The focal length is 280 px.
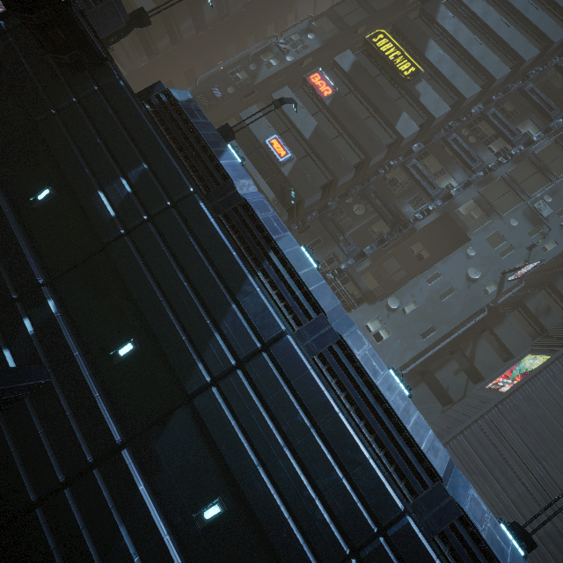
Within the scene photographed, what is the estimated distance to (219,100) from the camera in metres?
23.9

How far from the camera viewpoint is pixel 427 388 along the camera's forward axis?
71.1ft

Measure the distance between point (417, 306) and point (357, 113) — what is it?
15.4 meters

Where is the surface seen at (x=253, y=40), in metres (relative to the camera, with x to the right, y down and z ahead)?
(-3.54, -30.83, 35.94)

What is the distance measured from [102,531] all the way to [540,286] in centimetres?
3224

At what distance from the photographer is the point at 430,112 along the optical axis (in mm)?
21391

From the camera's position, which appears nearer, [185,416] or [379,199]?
[185,416]

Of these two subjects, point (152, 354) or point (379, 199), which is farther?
point (379, 199)

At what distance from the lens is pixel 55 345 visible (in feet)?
29.8

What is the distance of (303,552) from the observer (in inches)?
305

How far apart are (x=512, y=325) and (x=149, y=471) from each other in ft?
86.7

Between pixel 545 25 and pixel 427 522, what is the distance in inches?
1396

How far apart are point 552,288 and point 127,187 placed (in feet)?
102

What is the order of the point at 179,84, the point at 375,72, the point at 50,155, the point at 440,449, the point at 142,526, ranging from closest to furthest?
the point at 142,526
the point at 440,449
the point at 50,155
the point at 375,72
the point at 179,84

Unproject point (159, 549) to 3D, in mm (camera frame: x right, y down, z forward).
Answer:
(-3403, 7482, 7863)

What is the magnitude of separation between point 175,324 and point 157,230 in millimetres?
3438

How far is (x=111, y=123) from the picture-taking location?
10719 mm

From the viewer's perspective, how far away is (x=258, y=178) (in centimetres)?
2070

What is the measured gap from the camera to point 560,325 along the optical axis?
71.6ft

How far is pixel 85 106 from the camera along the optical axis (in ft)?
35.8

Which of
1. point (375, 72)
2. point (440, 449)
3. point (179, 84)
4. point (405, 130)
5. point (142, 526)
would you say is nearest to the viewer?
point (142, 526)

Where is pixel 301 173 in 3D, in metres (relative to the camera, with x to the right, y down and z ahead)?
(1.45, -7.92, 20.69)

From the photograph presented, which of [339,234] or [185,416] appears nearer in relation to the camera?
[185,416]
